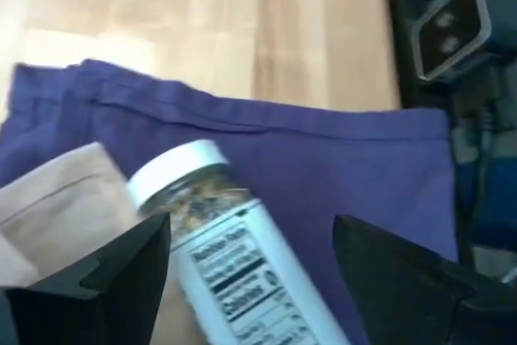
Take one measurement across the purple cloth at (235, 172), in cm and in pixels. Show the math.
True size ≈ 23.0 cm
Edge pixels: (11, 91), (456, 253)
Apparent size = √((456 - 11)² + (253 - 91)²) = 474 px
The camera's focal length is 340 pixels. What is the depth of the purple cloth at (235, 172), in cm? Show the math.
Depth = focal length · true size / apparent size = 340 · 23.0 / 474 = 16.5 cm
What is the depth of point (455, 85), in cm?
18.1
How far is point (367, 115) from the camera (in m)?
0.181
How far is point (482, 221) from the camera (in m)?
0.170
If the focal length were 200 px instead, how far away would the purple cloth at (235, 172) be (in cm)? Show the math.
Depth = focal length · true size / apparent size = 200 · 23.0 / 474 = 9.7 cm
